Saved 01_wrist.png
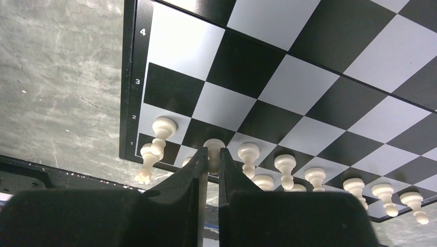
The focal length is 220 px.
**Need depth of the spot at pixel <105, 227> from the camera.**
3.0 cm.

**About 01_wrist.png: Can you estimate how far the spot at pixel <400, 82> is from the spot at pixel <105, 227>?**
14.1 cm.

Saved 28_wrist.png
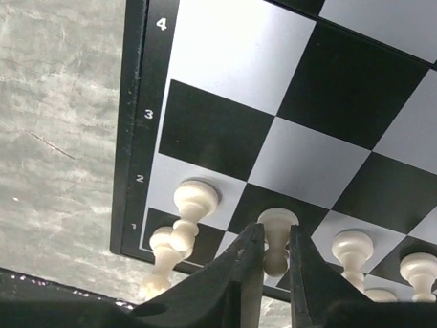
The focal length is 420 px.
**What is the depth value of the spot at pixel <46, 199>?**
21.1 cm.

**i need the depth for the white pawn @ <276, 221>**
14.8 cm.

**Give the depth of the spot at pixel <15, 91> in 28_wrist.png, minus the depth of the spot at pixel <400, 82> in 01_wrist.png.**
5.0 cm.

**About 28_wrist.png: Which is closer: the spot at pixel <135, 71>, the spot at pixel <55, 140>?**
The spot at pixel <135, 71>.

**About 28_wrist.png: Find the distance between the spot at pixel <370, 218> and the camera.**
14.4 cm.

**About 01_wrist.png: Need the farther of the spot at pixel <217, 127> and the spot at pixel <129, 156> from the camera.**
The spot at pixel <129, 156>.

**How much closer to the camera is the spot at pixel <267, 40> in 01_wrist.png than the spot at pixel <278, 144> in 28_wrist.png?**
2.5 cm.

